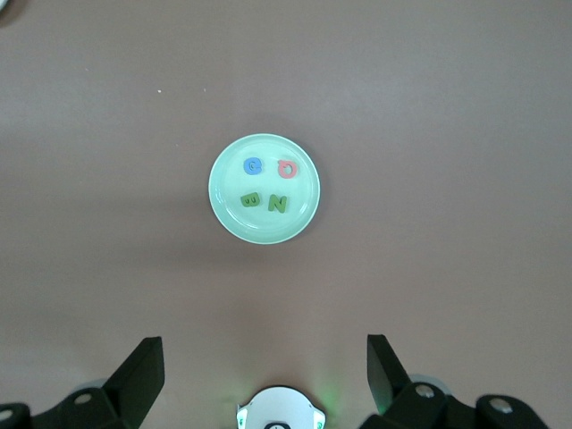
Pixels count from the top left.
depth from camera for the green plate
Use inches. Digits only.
24.8
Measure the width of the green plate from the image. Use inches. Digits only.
7.8
